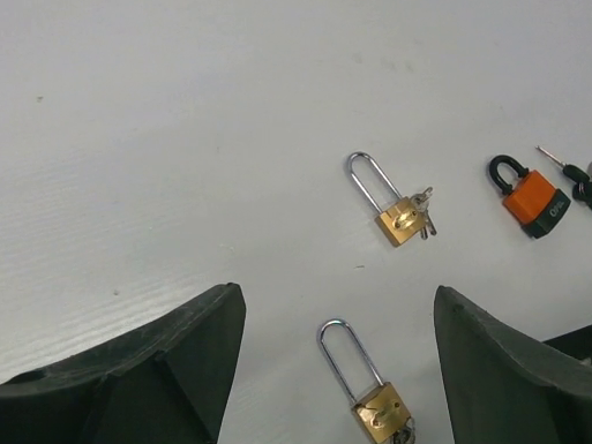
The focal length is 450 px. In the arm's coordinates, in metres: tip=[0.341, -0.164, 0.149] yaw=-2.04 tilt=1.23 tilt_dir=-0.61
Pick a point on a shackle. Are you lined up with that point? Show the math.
Shackle: pixel (331, 322)
Spot straight below the gripper: (259, 335)
Offset right in the picture ≈ 0.045 m
Offset up in the picture ≈ 0.011 m
Picture right, in the arm's axes = (cos(yaw), sin(yaw)) = (cos(-2.04), sin(-2.04)) = (-0.452, -0.892)
Picture up, in the arm's axes = (-sin(yaw), cos(yaw)) = (0.892, -0.452)
Move = offset right × picture right + offset up × picture up = 0.045 × (-0.452, -0.892) + 0.011 × (0.892, -0.452) = (-0.011, -0.045) m
Target = tip + move = (0.341, -0.164) + (-0.011, -0.045) = (0.330, -0.209) m
Length of the move = √((-0.011)² + (-0.045)²) = 0.046 m
Lined up (within 0.02 m)? 0.046 ≥ 0.02, so no
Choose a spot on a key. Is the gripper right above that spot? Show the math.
Key: pixel (404, 439)
Spot straight below the gripper: (259, 335)
Offset right in the picture ≈ 0.096 m
Offset up in the picture ≈ -0.061 m
Picture right, in the arm's axes = (cos(yaw), sin(yaw)) = (cos(-2.04), sin(-2.04)) = (-0.452, -0.892)
Picture up, in the arm's axes = (-sin(yaw), cos(yaw)) = (0.892, -0.452)
Move = offset right × picture right + offset up × picture up = 0.096 × (-0.452, -0.892) + (-0.061) × (0.892, -0.452) = (-0.098, -0.058) m
Target = tip + move = (0.341, -0.164) + (-0.098, -0.058) = (0.243, -0.222) m
Length of the move = √((-0.098)² + (-0.058)²) = 0.114 m
Lined up (within 0.02 m)? 0.114 ≥ 0.02, so no
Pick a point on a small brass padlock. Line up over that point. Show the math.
Small brass padlock: pixel (381, 412)
Spot straight below the gripper: (259, 335)
Offset right in the picture ≈ 0.076 m
Offset up in the picture ≈ -0.044 m
Picture right, in the arm's axes = (cos(yaw), sin(yaw)) = (cos(-2.04), sin(-2.04)) = (-0.452, -0.892)
Picture up, in the arm's axes = (-sin(yaw), cos(yaw)) = (0.892, -0.452)
Move = offset right × picture right + offset up × picture up = 0.076 × (-0.452, -0.892) + (-0.044) × (0.892, -0.452) = (-0.074, -0.048) m
Target = tip + move = (0.341, -0.164) + (-0.074, -0.048) = (0.267, -0.212) m
Length of the move = √((-0.074)² + (-0.048)²) = 0.088 m
Lined up before moving (within 0.02 m)? 0.088 ≥ 0.02, so no
